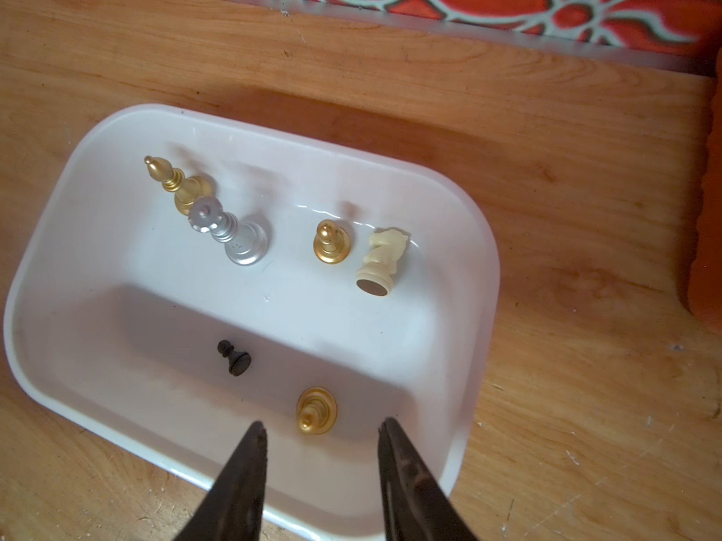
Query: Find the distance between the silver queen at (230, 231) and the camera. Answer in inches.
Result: 6.8 in
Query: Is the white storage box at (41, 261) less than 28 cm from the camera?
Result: Yes
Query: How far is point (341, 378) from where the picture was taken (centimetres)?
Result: 20.0 cm
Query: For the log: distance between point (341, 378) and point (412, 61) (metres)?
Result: 0.233 m
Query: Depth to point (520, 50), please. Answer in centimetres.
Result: 24.5 cm
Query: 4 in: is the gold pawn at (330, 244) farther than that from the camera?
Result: Yes
